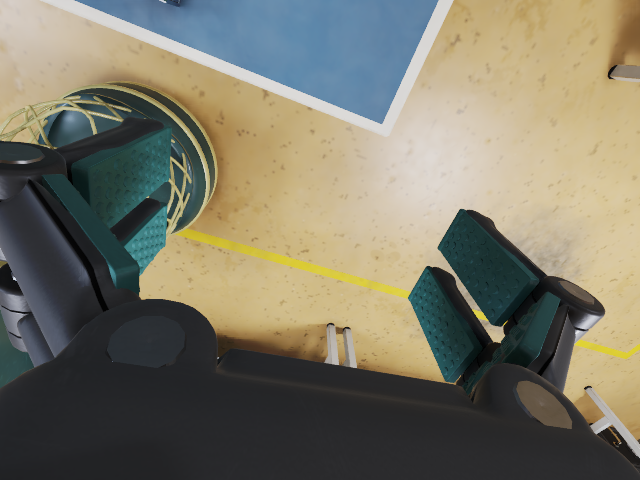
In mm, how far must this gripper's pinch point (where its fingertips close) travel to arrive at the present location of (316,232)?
1319

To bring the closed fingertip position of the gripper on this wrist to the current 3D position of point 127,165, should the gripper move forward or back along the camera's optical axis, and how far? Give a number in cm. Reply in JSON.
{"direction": "back", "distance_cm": 4.7}

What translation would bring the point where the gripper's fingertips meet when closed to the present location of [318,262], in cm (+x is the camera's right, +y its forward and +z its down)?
(-0.3, 141.0, 11.7)

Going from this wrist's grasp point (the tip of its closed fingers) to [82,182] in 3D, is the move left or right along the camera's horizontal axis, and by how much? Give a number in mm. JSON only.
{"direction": "left", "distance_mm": 49}

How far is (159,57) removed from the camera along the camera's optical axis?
106.1cm

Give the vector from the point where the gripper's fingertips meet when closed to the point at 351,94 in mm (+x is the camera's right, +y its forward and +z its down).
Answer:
(40, 226, -161)

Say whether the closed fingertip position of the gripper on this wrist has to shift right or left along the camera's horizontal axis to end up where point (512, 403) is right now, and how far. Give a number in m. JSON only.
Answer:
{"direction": "right", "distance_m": 0.032}

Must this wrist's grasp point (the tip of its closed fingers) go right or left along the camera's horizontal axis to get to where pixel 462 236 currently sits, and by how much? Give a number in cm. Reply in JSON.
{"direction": "right", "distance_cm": 6.0}

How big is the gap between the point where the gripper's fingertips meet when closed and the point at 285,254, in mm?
1390

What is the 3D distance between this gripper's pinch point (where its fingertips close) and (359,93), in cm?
28.2

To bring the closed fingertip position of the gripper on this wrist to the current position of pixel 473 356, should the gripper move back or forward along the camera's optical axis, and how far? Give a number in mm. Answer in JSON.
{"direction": "back", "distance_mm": 24}

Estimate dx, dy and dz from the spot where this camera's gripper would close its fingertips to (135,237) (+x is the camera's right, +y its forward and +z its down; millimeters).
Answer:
(-56, -29, 5)

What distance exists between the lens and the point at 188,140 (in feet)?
3.449

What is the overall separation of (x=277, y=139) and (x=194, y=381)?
1263 millimetres

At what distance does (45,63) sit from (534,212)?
2.018 m

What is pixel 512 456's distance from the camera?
0.118 ft

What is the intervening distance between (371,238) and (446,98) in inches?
25.63

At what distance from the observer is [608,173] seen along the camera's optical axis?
1.339 m

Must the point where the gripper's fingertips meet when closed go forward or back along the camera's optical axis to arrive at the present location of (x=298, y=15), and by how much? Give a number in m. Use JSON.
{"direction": "forward", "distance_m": 0.186}

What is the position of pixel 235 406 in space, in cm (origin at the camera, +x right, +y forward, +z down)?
(-0.9, 3.2, 1.7)
